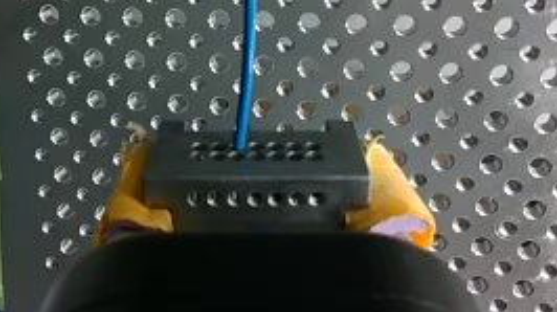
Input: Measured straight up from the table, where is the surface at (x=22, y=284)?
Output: 0.0 cm
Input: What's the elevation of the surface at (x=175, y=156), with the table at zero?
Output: 16.1 cm
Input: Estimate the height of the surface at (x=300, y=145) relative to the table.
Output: 15.4 cm
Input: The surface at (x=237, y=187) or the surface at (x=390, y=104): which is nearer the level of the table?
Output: the surface at (x=390, y=104)
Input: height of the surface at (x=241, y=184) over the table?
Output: 16.6 cm
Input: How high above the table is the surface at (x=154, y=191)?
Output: 16.8 cm
